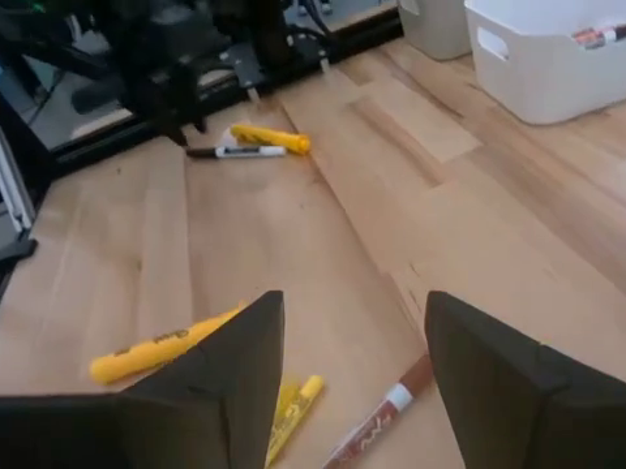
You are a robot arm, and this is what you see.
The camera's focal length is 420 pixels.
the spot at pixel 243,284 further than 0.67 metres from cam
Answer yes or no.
no
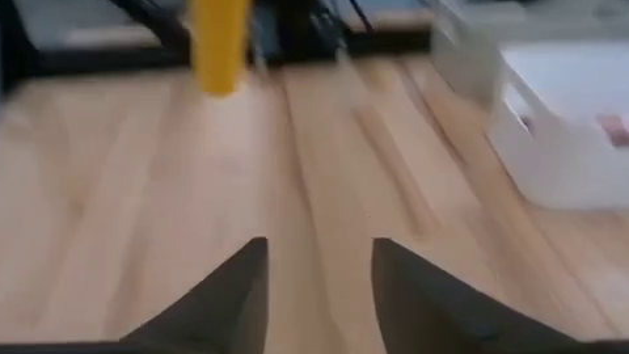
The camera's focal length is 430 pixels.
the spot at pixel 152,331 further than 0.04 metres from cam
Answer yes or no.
yes
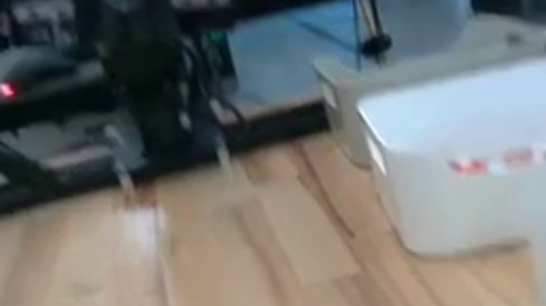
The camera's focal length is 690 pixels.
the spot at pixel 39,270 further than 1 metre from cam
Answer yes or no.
no
